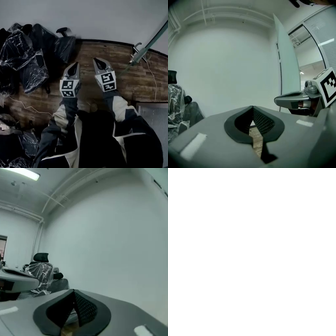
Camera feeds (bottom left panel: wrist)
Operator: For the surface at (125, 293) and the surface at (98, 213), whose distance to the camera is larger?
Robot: The surface at (98, 213).
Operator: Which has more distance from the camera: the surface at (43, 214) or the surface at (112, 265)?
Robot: The surface at (43, 214).
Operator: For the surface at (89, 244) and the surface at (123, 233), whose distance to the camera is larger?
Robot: The surface at (89, 244).
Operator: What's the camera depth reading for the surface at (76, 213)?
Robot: 57.7 in.
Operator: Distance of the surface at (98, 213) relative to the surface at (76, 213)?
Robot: 23.9 in.
